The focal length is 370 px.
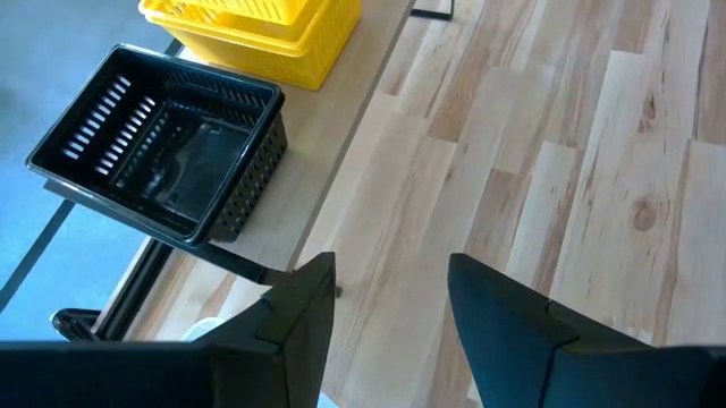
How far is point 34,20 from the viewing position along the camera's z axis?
225.4cm

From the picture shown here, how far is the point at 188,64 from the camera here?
10.56 inches

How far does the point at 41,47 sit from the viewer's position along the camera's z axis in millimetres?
2147

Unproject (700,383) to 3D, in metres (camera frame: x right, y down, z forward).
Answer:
(0.034, 0.018, 0.037)

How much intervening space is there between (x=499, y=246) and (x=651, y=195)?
16.2 cm

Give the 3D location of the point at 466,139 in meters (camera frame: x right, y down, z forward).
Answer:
(0.119, -0.079, 0.431)

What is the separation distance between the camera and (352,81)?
0.993ft

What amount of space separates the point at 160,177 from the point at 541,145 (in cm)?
38.9

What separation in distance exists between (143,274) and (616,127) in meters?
0.562

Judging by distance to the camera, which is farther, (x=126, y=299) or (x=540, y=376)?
(x=126, y=299)

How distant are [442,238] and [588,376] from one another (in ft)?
1.136

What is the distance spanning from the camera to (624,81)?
0.422 meters

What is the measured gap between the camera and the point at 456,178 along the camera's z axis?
1.363 feet

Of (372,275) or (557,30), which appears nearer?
(372,275)

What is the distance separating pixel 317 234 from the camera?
42.1 cm

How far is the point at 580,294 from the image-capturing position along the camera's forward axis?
35.0 cm

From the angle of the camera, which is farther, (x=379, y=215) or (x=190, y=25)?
(x=379, y=215)
